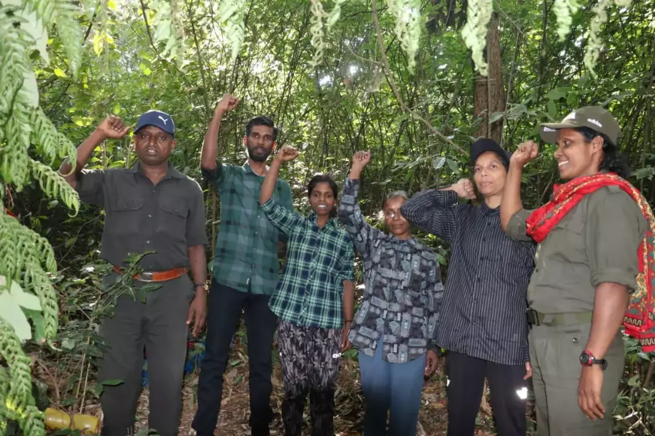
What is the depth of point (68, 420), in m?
3.107
